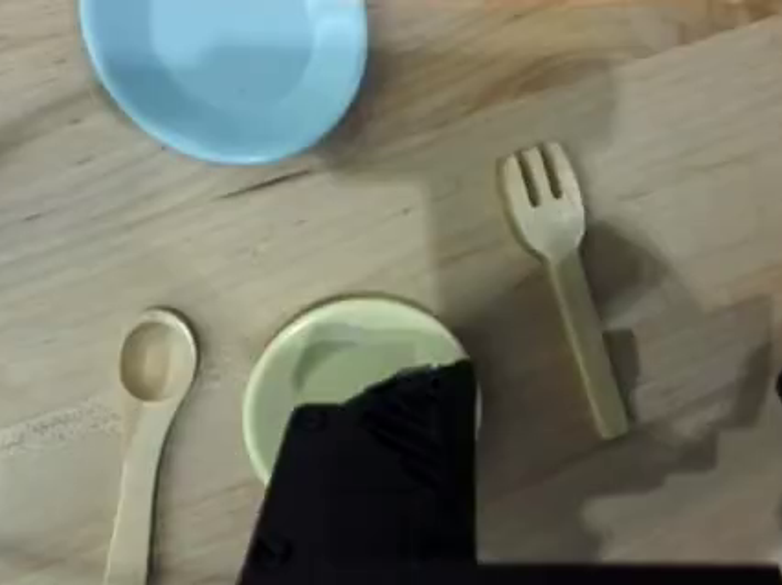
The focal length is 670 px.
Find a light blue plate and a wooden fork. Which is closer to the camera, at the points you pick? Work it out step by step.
Light blue plate: pixel (228, 63), depth ≈ 20.3 cm
Wooden fork: pixel (566, 318), depth ≈ 24.8 cm
Comparison: 20.3 < 24.8
Closer to the camera: light blue plate
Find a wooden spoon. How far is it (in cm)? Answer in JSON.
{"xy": [138, 463], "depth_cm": 21.8}
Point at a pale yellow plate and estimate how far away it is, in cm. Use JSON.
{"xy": [338, 367], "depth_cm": 22.4}
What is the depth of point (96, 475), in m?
0.218
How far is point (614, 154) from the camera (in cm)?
24.3
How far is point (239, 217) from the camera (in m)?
0.215
